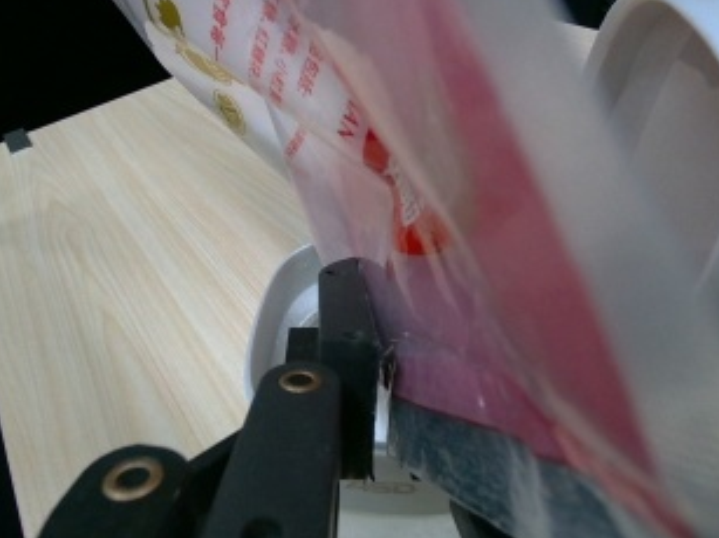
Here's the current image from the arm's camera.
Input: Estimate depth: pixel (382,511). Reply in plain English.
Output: Pixel (382,511) has a depth from the camera of 7.8 inches.
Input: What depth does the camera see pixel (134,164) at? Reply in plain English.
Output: Pixel (134,164) appears at a camera distance of 16.6 inches.
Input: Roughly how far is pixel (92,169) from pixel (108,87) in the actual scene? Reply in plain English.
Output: Going straight from pixel (92,169) to pixel (108,87) covers 29.3 inches.
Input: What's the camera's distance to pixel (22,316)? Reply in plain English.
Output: From the lens, pixel (22,316) is about 11.8 inches away.
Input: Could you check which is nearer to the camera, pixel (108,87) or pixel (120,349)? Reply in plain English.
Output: The nearer to the camera, of pixel (108,87) and pixel (120,349), is pixel (120,349).
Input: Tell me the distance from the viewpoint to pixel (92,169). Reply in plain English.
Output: Pixel (92,169) is at a depth of 16.6 inches.
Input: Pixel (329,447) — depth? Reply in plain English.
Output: The depth of pixel (329,447) is 2.4 inches.
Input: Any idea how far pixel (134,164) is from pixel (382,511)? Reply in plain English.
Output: The distance separating pixel (134,164) and pixel (382,511) is roughly 13.8 inches.
